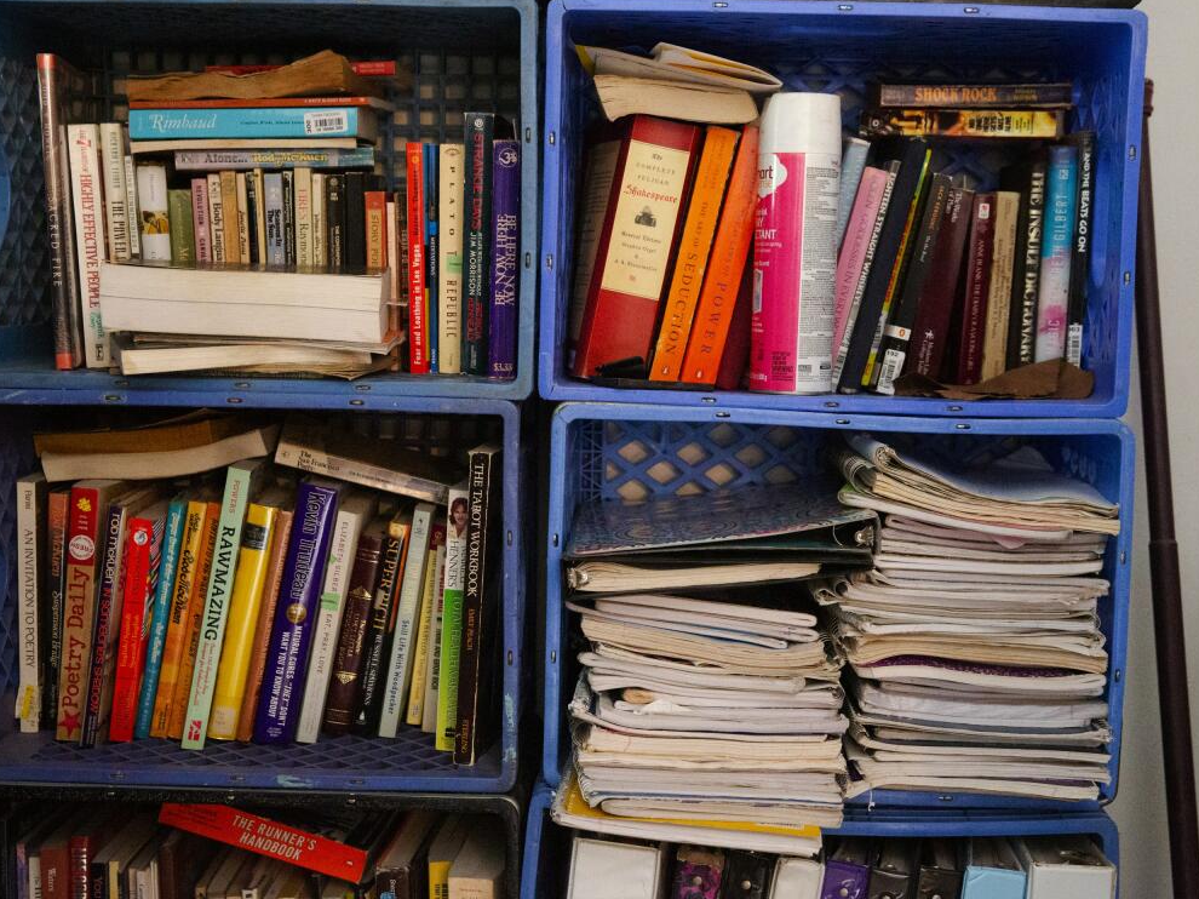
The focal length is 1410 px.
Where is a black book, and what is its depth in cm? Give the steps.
Pixel: (480, 605)
Edges: (468, 765), (486, 445)
Size in pixels = sqrt((486 - 468)^2 + (765 - 445)^2) = 321 px
Physical size ≈ 26.6 cm
Depth = focal length * physical size / size in pixels = 1410 * 26.6 / 321 = 116.8 cm
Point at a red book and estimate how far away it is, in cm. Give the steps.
Pixel: (635, 240)
Edges: (589, 376), (667, 120)
Size in pixels = sqrt((667 - 589)^2 + (376 - 120)^2) = 268 px
Physical size ≈ 21.6 cm
Depth = focal length * physical size / size in pixels = 1410 * 21.6 / 268 = 113.6 cm
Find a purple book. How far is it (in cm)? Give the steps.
Pixel: (294, 613)
Edges: (271, 740), (321, 482)
Size in pixels = sqrt((321 - 271)^2 + (740 - 482)^2) = 263 px
Physical size ≈ 22.3 cm
Depth = focal length * physical size / size in pixels = 1410 * 22.3 / 263 = 119.6 cm
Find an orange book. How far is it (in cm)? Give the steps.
Pixel: (723, 267)
Edges: (698, 383), (756, 127)
Size in pixels = sqrt((756 - 698)^2 + (383 - 127)^2) = 262 px
Physical size ≈ 21.3 cm
Depth = focal length * physical size / size in pixels = 1410 * 21.3 / 262 = 114.6 cm
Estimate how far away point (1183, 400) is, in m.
1.343
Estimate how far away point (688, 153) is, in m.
1.138
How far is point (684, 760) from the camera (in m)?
1.129
